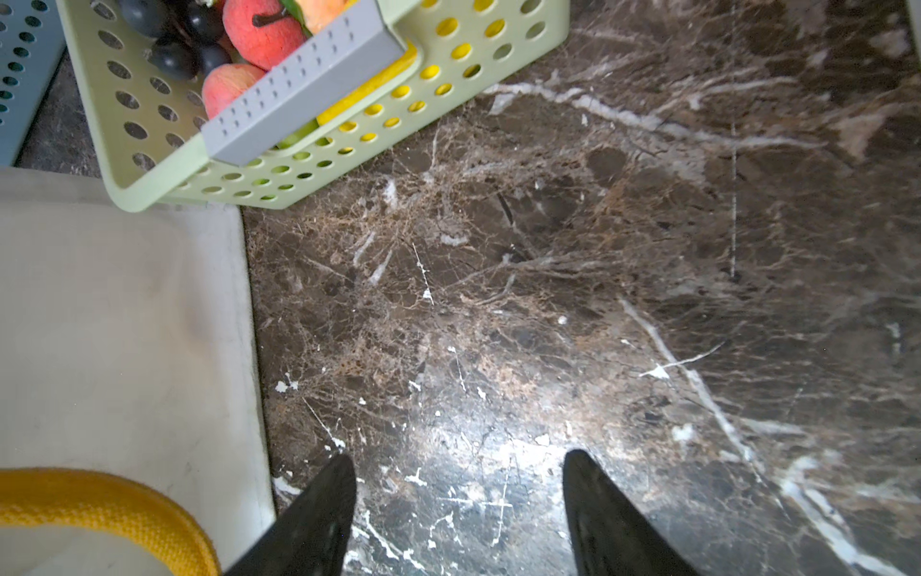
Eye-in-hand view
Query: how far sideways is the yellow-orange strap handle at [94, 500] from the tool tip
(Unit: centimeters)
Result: 14.3 centimeters left.
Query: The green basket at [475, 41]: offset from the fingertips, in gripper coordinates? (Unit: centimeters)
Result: 0.8 centimeters right, 11.0 centimeters up and 8.9 centimeters forward.
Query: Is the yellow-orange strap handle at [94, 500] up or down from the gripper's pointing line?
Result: Down.
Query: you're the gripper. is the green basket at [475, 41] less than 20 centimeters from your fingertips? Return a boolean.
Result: True
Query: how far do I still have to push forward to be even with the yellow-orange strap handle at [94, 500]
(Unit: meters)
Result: Approximately 0.017 meters.
